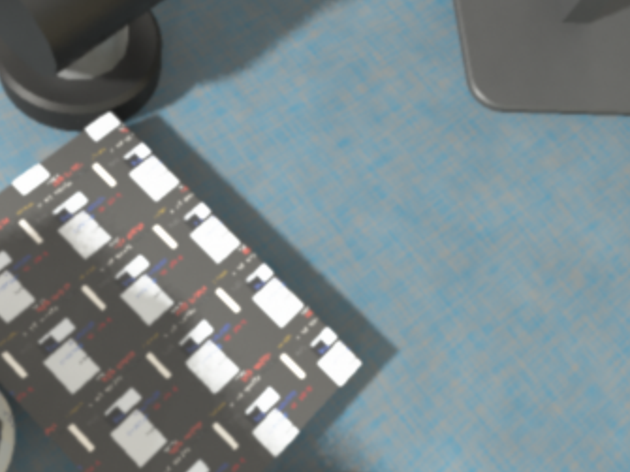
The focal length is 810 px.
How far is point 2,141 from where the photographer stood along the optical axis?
538 mm

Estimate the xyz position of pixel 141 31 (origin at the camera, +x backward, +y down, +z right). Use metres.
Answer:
(-0.547, -0.142, -0.120)

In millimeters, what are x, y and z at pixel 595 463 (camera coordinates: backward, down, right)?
(-544, 149, 185)

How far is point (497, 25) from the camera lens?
640mm

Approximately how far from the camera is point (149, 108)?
0.567 meters

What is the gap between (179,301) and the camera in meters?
0.495

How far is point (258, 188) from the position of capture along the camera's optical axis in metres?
0.563

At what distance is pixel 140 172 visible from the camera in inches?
20.38

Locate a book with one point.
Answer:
(134,331)

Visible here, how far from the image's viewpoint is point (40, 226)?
494 mm

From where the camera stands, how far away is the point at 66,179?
50.7 centimetres
